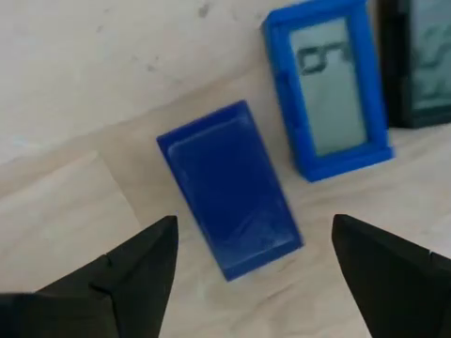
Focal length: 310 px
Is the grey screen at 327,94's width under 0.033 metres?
yes
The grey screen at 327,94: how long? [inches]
2.0 inches
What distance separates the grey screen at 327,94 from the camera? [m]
0.121 metres
